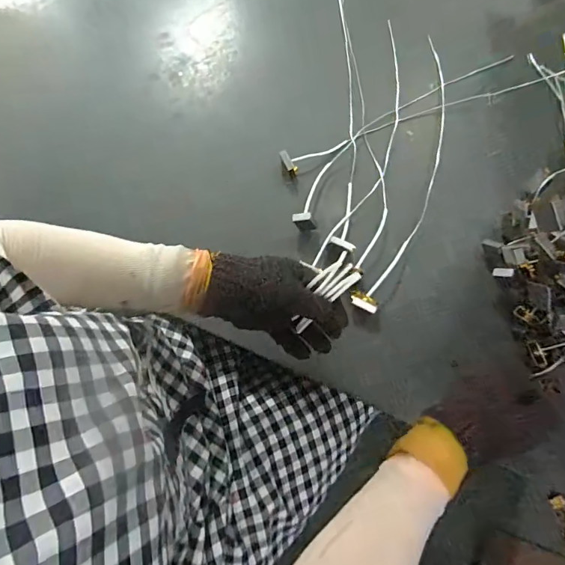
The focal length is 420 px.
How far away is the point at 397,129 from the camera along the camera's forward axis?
642 millimetres

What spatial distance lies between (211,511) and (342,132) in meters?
0.512

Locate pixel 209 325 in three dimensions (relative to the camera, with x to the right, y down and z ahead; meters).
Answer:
(-0.093, 0.049, 0.550)

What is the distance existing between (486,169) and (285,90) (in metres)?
0.333

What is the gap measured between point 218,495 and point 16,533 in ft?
1.055

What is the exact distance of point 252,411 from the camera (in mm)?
573

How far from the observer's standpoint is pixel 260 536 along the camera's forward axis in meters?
0.529

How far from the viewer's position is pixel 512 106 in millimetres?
625

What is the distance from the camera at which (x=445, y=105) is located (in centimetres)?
63.4

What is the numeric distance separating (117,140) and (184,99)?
124mm

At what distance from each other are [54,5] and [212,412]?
71.4 cm

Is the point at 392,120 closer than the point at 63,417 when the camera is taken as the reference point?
No

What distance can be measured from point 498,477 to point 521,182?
3.307ft

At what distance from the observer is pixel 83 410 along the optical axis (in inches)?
10.48

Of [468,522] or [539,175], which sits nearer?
[539,175]

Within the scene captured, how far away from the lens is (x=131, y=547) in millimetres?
255

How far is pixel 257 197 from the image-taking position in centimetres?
62.0

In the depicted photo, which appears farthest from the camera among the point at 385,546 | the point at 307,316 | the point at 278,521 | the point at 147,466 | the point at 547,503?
the point at 547,503

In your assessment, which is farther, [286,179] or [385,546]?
[286,179]

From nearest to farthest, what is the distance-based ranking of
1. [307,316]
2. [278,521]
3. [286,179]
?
[307,316], [278,521], [286,179]

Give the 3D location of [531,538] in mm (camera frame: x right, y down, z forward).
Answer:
(652, 650, 1244)

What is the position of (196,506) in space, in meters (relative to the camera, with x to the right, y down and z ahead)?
(-0.088, 0.219, 0.468)

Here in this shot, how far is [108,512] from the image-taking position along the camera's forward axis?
24.2 centimetres
